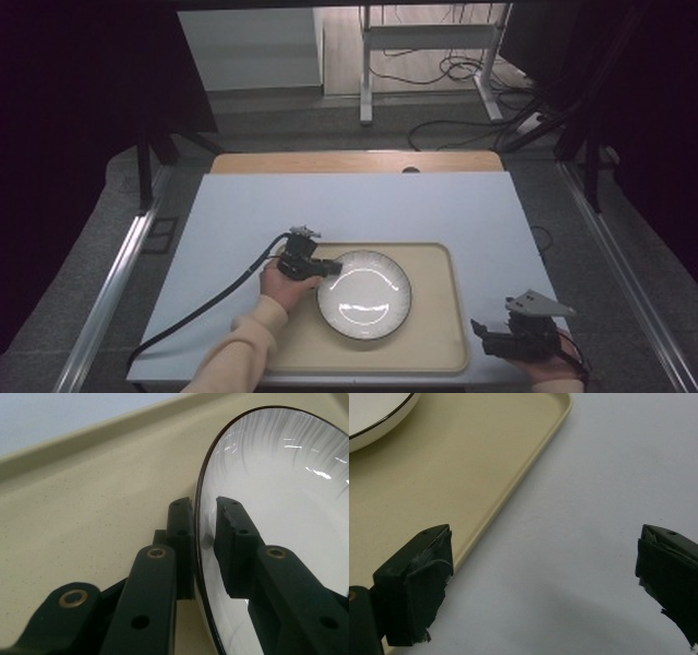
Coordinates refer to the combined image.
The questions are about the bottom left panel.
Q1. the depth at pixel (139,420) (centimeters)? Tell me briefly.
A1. 13.4 cm from the camera.

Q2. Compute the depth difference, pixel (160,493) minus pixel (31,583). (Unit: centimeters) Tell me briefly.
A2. 3.3 cm.

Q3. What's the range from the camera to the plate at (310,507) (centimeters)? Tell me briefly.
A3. Somewhere near 16.8 cm.

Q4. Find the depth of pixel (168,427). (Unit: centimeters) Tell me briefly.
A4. 14.7 cm, roughly.

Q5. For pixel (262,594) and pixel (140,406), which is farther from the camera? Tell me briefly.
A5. My answer is pixel (140,406).

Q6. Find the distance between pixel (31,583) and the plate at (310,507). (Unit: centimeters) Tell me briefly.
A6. About 17.6 cm apart.

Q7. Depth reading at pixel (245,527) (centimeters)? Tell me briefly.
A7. It's about 8.3 cm away.

